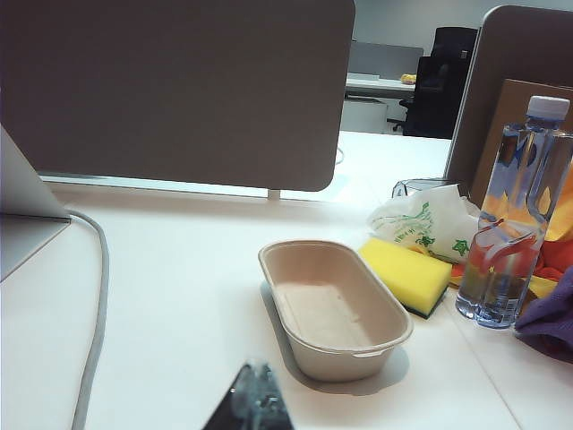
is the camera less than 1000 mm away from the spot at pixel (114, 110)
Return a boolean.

true

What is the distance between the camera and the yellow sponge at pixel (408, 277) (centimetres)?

44.6 cm

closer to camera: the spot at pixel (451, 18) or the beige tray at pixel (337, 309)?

the beige tray at pixel (337, 309)

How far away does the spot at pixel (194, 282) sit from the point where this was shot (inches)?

18.1 in

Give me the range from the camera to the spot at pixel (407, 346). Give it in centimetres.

39.0 cm

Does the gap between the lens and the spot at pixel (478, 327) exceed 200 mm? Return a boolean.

true

